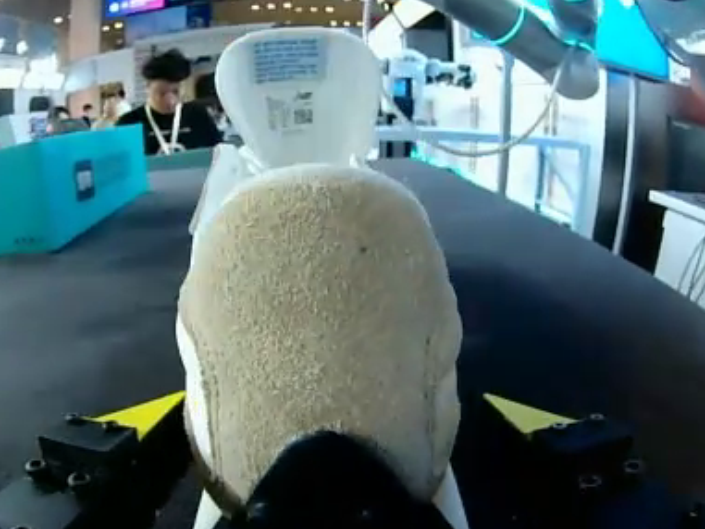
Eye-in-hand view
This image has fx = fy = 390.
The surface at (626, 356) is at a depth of 20.4 cm.
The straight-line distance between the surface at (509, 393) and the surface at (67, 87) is 646.7 cm.
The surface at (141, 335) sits 23.2 cm from the camera.
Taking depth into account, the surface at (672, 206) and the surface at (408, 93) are 253.6 cm apart.
